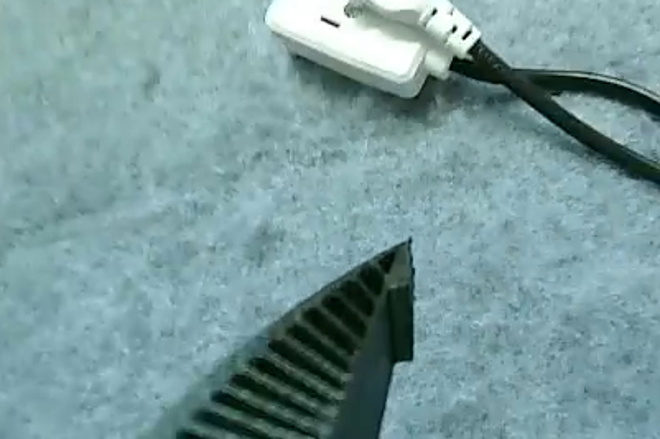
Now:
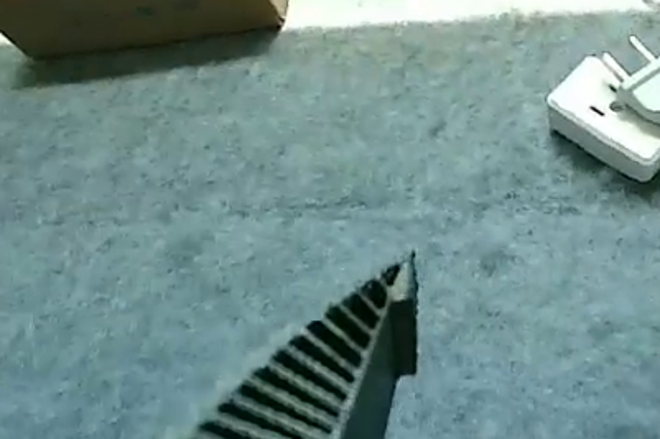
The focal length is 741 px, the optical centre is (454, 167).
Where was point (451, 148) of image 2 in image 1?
[175, 106]
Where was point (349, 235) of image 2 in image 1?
[80, 258]
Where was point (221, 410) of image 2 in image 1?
on the gripper
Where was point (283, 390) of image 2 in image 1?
on the gripper
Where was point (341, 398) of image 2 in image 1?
on the gripper
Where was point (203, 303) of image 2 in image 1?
out of view
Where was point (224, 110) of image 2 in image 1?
out of view
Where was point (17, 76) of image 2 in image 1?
out of view
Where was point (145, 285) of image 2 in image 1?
out of view
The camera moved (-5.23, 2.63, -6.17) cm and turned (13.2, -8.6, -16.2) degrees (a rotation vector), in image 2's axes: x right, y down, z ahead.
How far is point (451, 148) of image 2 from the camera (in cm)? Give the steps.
In image 1: (175, 106)
Lens distortion: small
With the camera's turn undone = (175, 106) rotated by (-13.2, 8.6, 16.2) degrees = (299, 217)
Disparity in x = 299 - 451 = -152 px
Pixels from centre = 299 - 454 = -155 px
Depth = (focal length * move right - pixels from centre * move ahead) / disparity = (741 * (-5.23) - (-155) * (-6.17)) / (-152) = (-3875.43 - 956.35) / (-152) = -4831.78 / (-152) = 31.8 cm
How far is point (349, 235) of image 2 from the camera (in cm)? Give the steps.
In image 1: (80, 258)
Lens distortion: small
With the camera's turn undone = (80, 258) rotated by (-13.2, 8.6, 16.2) degrees = (165, 333)
Disparity in x = 165 - 349 = -184 px
Pixels from centre = 165 - 454 = -289 px
Depth = (focal length * move right - pixels from centre * move ahead) / disparity = (741 * (-5.23) - (-289) * (-6.17)) / (-184) = (-3875.43 - 1783.13) / (-184) = -5658.56 / (-184) = 30.8 cm
